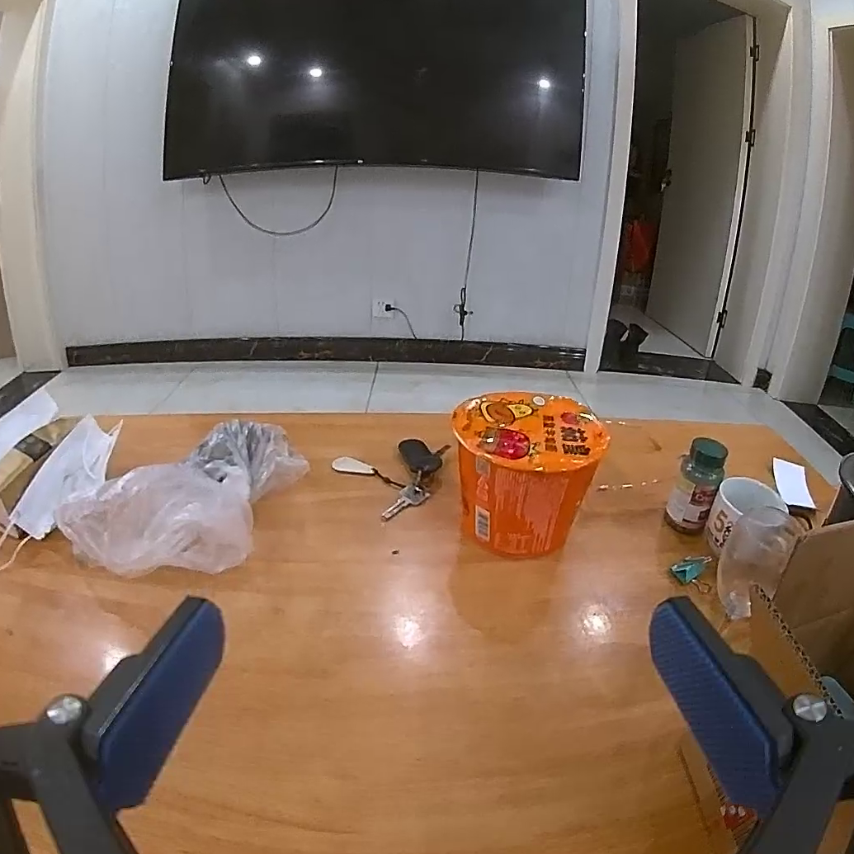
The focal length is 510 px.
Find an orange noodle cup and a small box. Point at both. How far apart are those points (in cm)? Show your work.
Orange noodle cup: pixel (529, 485), depth ≈ 39.6 cm
Small box: pixel (4, 470), depth ≈ 39.0 cm
Gap across the image ≈ 53.2 cm
Depth gap = 39.6 − 39.0 = 0.6 cm
Total distance = √(gap across the image² + depth gap²) = √(53.2² + 0.6²) = 53.2 cm
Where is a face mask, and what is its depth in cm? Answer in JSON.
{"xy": [56, 485], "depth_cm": 43.7}
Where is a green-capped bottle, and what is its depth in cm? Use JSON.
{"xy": [692, 485], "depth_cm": 45.4}
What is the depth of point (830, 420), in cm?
190.6
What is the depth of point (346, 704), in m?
0.31
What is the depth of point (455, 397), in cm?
181.5
